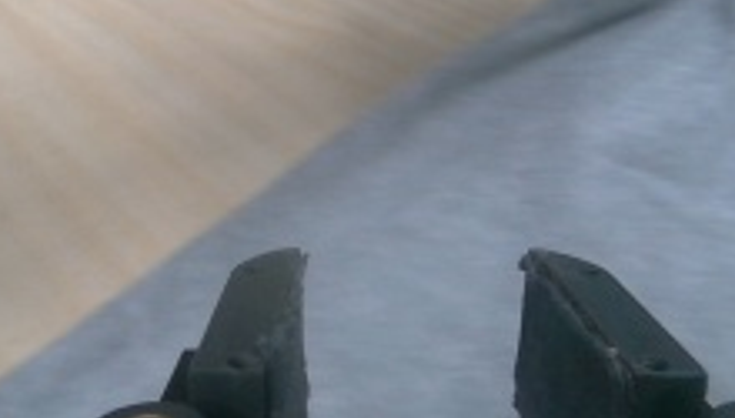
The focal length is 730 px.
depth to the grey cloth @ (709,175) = 19.1 cm
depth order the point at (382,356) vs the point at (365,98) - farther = The point at (365,98)
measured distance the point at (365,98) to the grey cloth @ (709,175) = 11.4 cm
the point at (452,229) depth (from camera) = 20.4 cm
